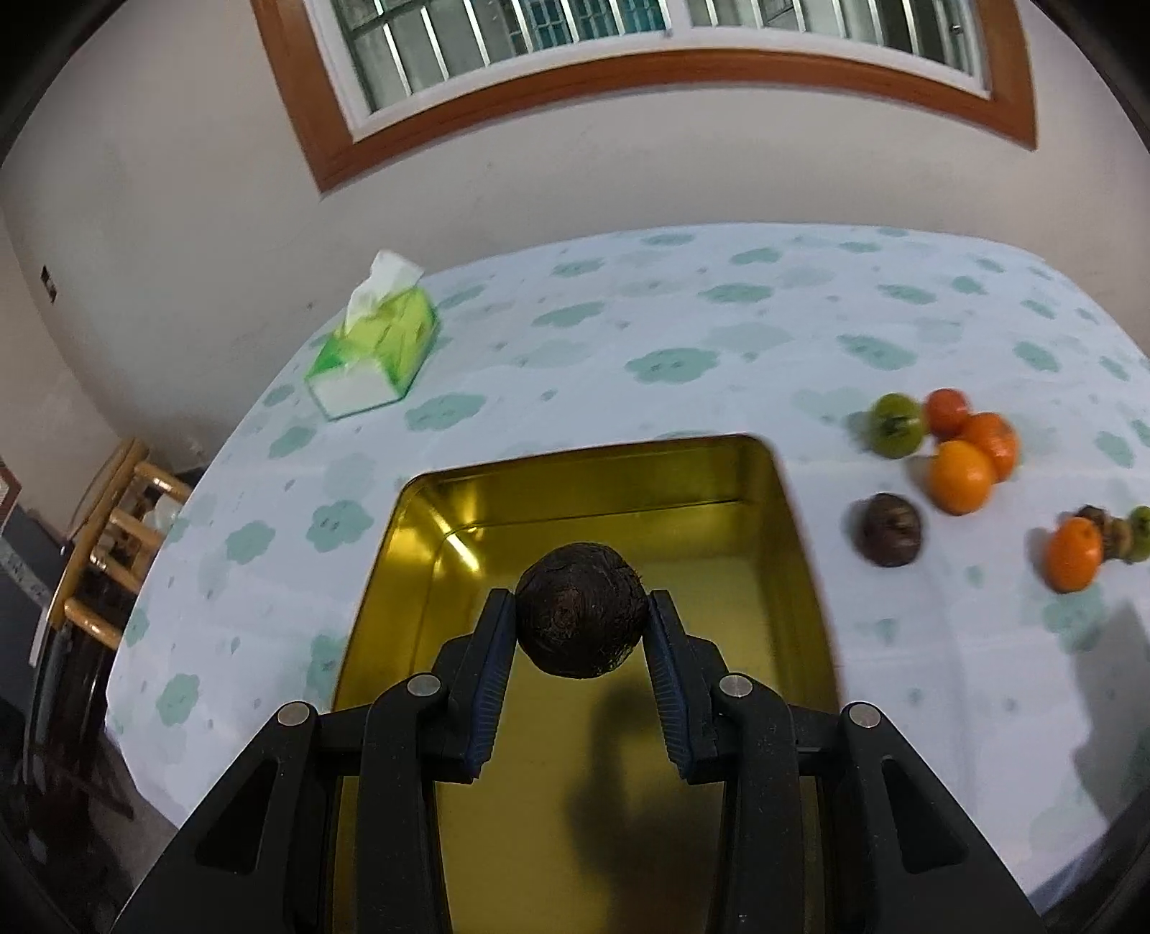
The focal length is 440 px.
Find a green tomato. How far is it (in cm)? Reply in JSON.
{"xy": [896, 417], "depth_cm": 19.4}
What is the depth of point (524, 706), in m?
0.173
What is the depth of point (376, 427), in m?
0.346
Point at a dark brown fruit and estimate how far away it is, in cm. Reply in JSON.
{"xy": [892, 523], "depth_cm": 16.6}
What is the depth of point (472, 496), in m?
0.223
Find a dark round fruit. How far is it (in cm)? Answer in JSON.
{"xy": [581, 601], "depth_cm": 10.7}
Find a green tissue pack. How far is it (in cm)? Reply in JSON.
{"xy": [369, 361], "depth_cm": 33.5}
